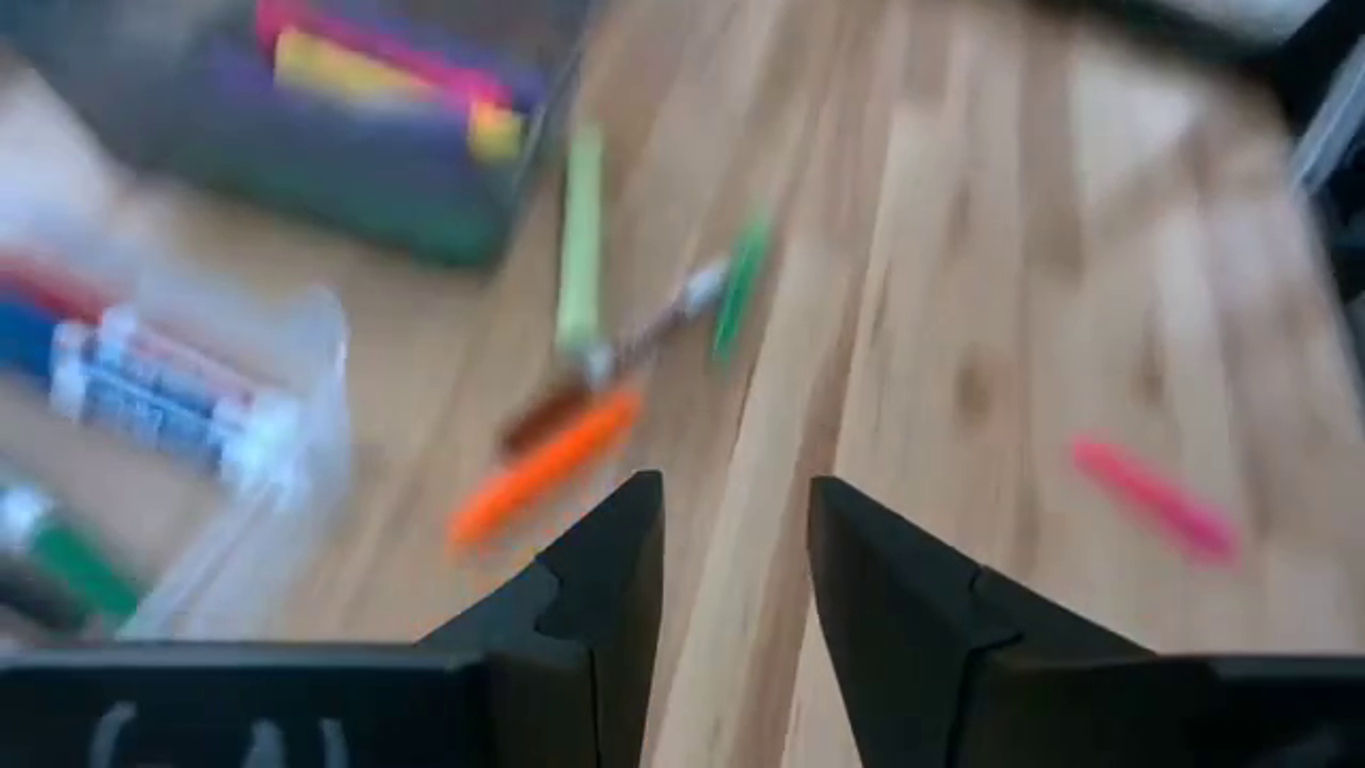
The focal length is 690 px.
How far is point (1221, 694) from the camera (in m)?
0.037
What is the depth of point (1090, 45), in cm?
53.9
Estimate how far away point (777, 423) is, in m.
0.305
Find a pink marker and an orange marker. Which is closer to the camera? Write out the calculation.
Pink marker: at (1191, 519), depth ≈ 32.8 cm
Orange marker: at (576, 446), depth ≈ 27.2 cm
Depths: 27.2 < 32.8
Closer to the camera: orange marker
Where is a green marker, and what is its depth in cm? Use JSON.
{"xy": [756, 237], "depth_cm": 35.5}
